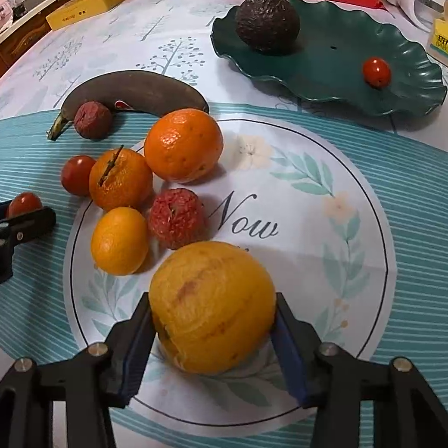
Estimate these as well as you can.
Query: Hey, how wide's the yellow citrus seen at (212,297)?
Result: 4.9 cm
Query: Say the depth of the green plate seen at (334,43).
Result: 20.4 cm
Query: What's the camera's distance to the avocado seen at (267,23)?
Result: 16.9 cm
